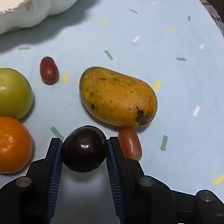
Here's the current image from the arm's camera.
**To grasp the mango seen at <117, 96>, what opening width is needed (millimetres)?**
45 mm.

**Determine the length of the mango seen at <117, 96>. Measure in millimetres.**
69 mm.

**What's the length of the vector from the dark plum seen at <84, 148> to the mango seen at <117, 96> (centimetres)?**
6 cm.

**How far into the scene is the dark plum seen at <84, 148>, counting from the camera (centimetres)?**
11 cm.

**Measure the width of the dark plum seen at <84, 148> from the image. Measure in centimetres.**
3 cm.

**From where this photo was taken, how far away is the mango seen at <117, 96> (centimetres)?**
16 cm.

